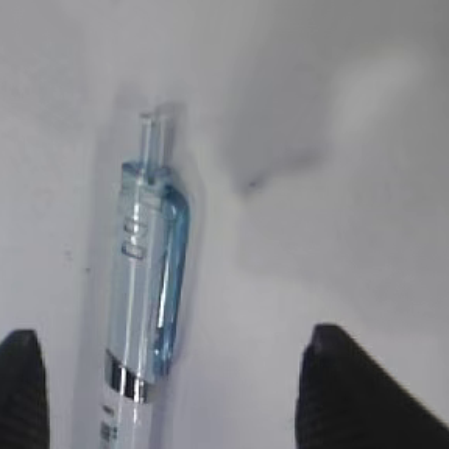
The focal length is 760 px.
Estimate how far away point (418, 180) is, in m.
0.169
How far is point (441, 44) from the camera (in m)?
0.163
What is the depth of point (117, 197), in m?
0.168
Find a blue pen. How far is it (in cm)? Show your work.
Location: (153, 211)
Edge pixels: (107, 348), (172, 354)
Apparent size = √((172 − 107)² + (354 − 348)²) = 65 px
True size ≈ 1.5 cm
Distance = focal length × true size / apparent size = 760 × 1.5 / 65 = 17.5 cm
